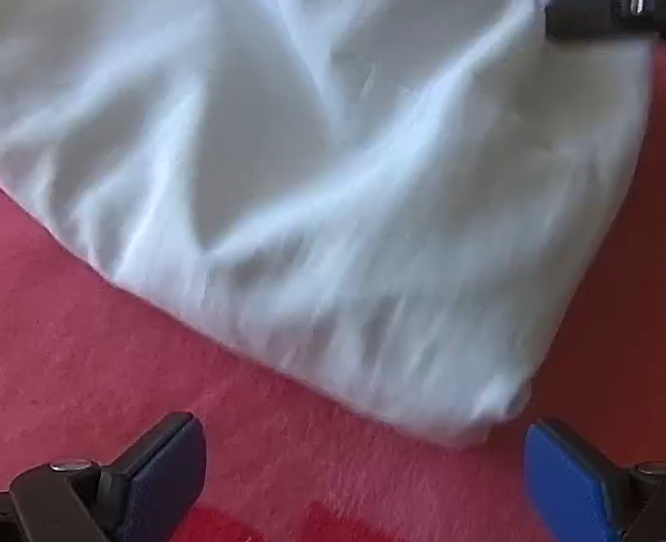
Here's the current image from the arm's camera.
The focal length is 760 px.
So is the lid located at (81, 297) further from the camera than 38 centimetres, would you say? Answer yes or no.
lid not found
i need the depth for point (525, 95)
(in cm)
23.2 centimetres
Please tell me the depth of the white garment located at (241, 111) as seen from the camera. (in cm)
22.9 centimetres
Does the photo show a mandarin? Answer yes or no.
no
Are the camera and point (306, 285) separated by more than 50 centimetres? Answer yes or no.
no
